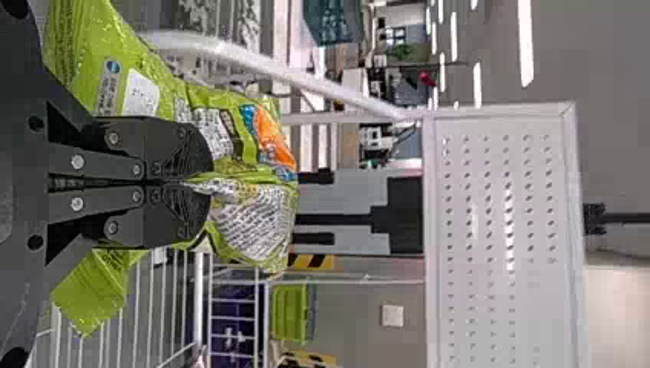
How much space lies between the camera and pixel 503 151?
449mm

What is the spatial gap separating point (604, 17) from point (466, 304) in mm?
3164

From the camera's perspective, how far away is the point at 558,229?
1.419ft

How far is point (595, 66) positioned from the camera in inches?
101.57

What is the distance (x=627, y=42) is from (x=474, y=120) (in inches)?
108.87

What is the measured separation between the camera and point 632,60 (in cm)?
222.5

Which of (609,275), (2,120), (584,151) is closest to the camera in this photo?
(2,120)

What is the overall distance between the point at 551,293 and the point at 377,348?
1.826 metres

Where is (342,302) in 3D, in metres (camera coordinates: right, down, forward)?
(0.111, 0.765, 2.110)

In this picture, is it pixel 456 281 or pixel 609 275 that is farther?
pixel 609 275

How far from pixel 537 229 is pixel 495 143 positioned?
126 millimetres

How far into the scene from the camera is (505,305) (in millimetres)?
442

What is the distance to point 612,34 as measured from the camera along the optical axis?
242.6cm

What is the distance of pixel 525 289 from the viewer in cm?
43.8

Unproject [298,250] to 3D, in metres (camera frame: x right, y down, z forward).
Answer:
(-0.179, 0.453, 2.211)

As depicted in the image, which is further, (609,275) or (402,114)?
(609,275)

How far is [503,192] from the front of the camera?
44.7cm

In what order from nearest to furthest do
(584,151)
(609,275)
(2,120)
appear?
1. (2,120)
2. (609,275)
3. (584,151)

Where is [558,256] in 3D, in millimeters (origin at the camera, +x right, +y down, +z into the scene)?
(307, 97, 432)

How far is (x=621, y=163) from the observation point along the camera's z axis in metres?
2.239

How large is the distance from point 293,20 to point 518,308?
144.1 centimetres

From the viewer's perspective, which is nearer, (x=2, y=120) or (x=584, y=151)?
(x=2, y=120)

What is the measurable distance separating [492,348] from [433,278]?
11.9cm
